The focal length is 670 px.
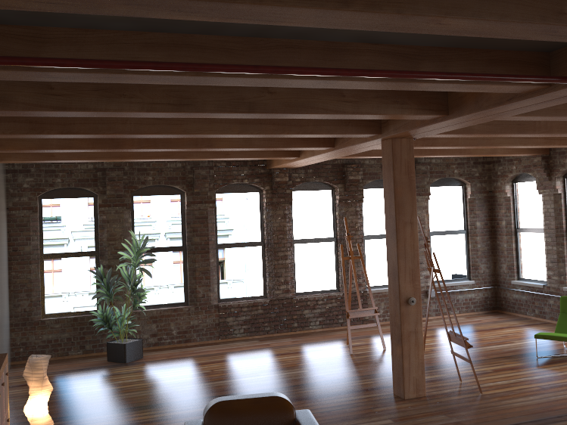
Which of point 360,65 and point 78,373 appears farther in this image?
point 78,373

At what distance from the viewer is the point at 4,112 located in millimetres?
5302

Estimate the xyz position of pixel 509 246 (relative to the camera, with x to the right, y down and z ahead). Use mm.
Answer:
(4598, 687, 13544)

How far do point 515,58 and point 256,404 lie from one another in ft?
11.2

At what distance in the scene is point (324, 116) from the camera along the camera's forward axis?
20.2ft

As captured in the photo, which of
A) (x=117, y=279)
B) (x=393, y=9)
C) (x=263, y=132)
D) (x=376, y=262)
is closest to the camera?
(x=393, y=9)

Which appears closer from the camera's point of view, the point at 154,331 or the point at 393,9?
the point at 393,9

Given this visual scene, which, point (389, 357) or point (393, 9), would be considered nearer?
point (393, 9)

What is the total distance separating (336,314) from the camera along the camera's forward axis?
1284 centimetres

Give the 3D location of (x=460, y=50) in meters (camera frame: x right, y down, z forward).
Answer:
(1.29, -1.18, 4.81)

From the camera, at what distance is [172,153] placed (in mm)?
10022

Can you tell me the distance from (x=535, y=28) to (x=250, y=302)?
953 centimetres

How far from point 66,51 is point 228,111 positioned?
77.5 inches

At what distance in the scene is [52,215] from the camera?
37.7ft

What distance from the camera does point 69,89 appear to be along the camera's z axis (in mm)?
5381

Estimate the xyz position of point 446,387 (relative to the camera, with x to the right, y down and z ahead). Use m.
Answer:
(2.02, 2.17, 8.32)

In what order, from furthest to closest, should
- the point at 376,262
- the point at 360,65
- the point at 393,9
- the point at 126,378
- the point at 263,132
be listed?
the point at 376,262 > the point at 126,378 > the point at 263,132 > the point at 360,65 > the point at 393,9

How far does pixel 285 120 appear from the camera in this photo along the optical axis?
7.48m

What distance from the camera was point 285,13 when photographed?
2962 mm

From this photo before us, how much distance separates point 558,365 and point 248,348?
4888 millimetres

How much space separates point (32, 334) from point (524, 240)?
30.4ft

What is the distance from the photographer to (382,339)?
10.8 meters

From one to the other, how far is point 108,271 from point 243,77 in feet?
23.4
